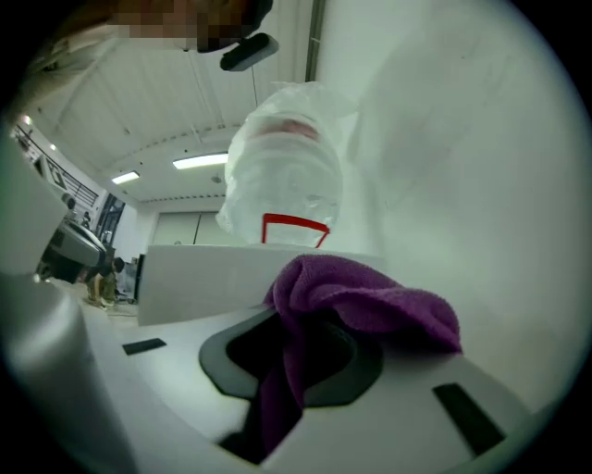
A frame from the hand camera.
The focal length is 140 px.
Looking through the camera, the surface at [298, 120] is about 0.253 m away.
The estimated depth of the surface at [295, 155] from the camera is 0.219 m.
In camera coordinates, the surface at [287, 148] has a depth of 0.220 m.
